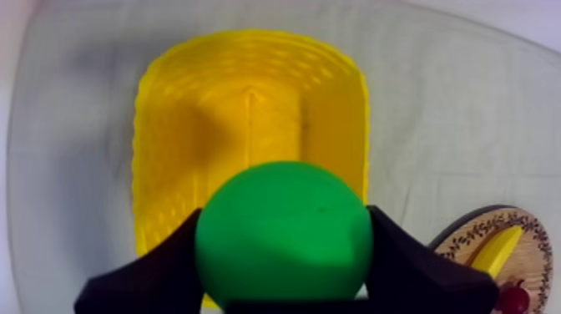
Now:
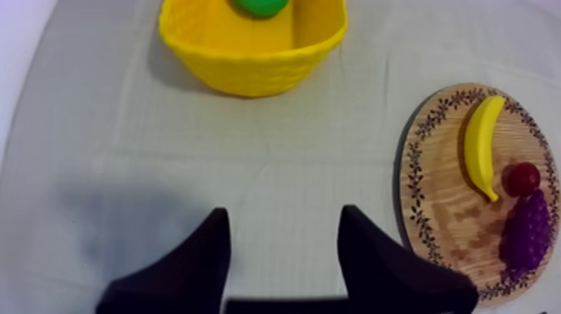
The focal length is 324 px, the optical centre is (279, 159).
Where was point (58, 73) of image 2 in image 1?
[36, 206]
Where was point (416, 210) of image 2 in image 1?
out of view
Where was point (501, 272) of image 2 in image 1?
out of view
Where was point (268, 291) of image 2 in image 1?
out of view
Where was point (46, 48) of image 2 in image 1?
[12, 169]
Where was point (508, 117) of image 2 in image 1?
[520, 234]
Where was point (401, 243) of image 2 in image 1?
out of view
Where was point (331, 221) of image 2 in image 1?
out of view
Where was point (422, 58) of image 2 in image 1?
[447, 179]
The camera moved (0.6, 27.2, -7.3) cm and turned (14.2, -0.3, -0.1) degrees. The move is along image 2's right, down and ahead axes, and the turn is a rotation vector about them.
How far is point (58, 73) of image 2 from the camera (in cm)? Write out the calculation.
In image 1: (36, 206)
Lens distortion: too large to triangulate
Depth by eye: about 38.6 cm
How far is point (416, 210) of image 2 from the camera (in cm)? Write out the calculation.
In image 1: out of view, so can't triangulate
Depth by eye: about 36.6 cm
